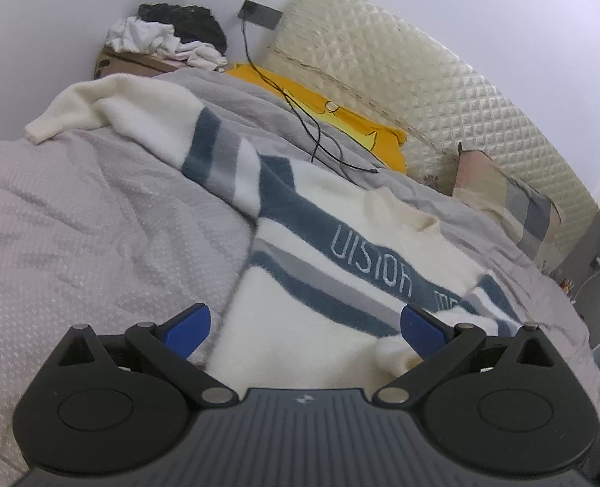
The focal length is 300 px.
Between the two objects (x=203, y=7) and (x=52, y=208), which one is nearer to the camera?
(x=52, y=208)

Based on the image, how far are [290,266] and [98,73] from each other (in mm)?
939

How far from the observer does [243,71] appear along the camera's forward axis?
2.574 ft

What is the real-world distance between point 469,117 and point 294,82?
27.56 inches

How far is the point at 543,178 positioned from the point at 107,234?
1.546 metres

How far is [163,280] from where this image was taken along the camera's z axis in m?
0.232

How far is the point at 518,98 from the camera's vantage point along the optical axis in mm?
941

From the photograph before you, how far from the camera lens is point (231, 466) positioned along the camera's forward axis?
1.58 inches

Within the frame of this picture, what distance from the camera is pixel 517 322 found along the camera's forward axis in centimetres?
44.6

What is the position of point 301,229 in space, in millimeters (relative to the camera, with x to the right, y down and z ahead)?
(1, -18, 367)

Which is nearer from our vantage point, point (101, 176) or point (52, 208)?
point (52, 208)

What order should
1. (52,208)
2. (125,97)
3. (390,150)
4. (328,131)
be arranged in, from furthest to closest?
1. (390,150)
2. (328,131)
3. (125,97)
4. (52,208)

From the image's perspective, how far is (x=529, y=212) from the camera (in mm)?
1010

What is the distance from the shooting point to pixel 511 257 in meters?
0.828

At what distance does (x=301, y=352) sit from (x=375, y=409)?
0.194 metres

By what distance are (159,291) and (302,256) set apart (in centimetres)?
16.7

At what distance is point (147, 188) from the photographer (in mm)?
295

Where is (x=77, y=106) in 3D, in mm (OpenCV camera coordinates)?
(-318, -191, 303)

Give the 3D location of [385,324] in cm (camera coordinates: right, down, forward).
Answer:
(9.6, 9.1, 31.9)

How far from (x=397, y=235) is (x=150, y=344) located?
0.508 meters

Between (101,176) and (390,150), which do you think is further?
(390,150)

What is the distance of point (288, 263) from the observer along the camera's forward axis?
0.318m

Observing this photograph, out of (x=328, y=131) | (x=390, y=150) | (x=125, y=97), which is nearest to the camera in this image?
(x=125, y=97)
